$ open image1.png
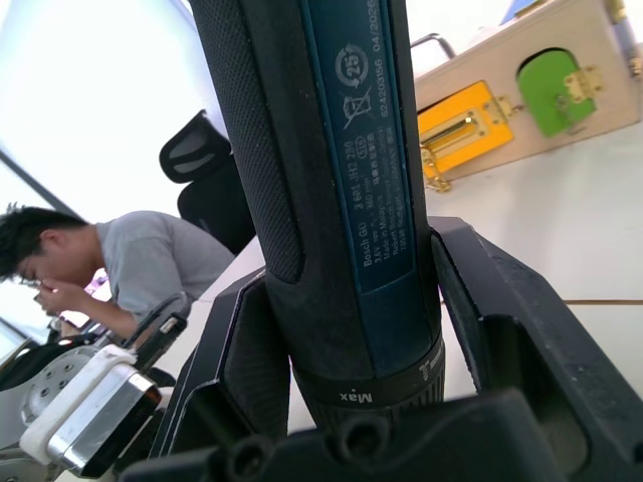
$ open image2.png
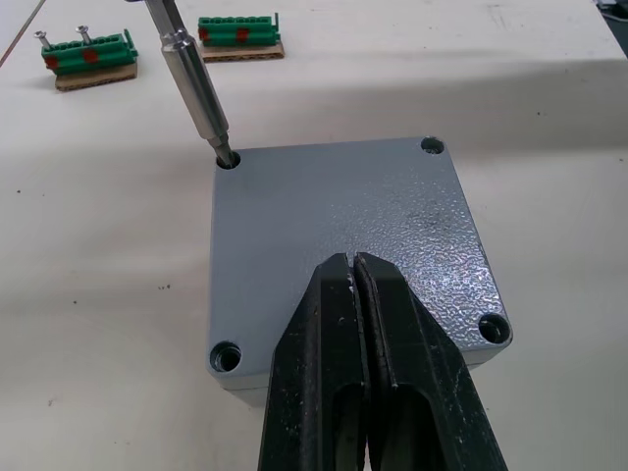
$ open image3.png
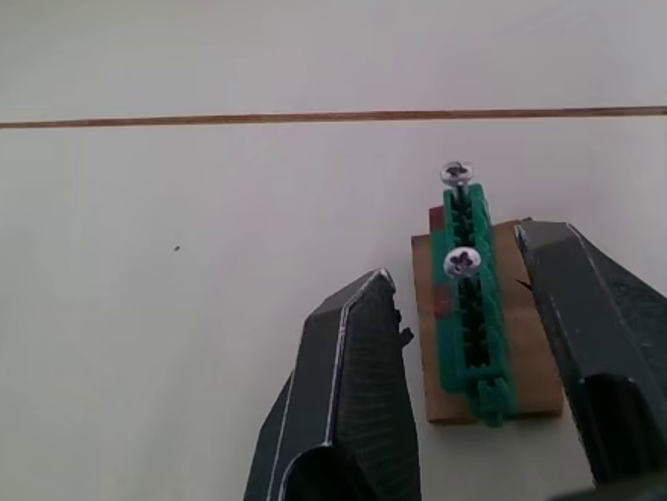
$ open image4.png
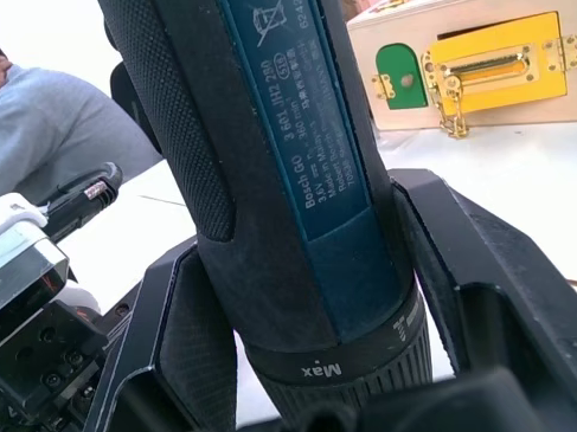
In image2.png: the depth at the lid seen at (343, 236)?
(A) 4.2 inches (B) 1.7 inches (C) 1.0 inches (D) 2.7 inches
A

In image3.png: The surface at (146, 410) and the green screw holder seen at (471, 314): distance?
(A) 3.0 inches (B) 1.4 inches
A

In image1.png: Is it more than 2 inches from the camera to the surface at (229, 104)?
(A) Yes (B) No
A

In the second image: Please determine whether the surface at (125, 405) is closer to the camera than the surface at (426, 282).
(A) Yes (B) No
B

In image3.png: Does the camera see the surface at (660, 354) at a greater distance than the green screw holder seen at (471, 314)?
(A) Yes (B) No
B

